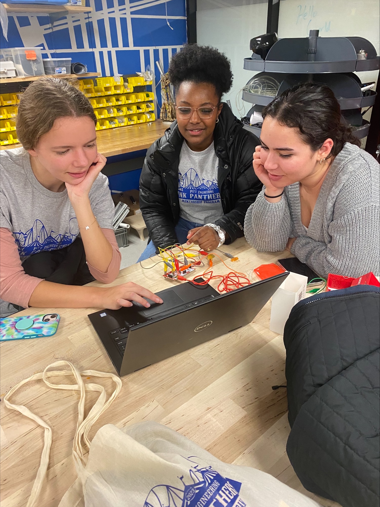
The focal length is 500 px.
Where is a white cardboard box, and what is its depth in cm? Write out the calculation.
Pixel: (286, 300)
Edges: (271, 330), (299, 274)
Size in the image = √((299 - 271)² + (330 - 274)²) = 63 px
Physical size ≈ 12.6 cm
Depth = focal length × physical size / size in the image = 500 × 12.6 / 63 = 100.0 cm
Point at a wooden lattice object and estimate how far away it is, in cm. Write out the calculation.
Pixel: (166, 100)
Edges: (164, 74), (168, 121)
Size in the image = √((168 - 164)² + (121 - 74)²) = 47 px
Physical size ≈ 28.5 cm
Depth = focal length × physical size / size in the image = 500 × 28.5 / 47 = 303.2 cm
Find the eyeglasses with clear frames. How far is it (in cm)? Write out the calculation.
Pixel: (199, 110)
Edges: (176, 111), (216, 108)
Size in the image = √((216 - 176)² + (111 - 108)²) = 40 px
Physical size ≈ 12.3 cm
Depth = focal length × physical size / size in the image = 500 × 12.3 / 40 = 153.8 cm
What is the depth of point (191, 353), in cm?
97.8
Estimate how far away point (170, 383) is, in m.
0.92
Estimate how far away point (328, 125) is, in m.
1.19
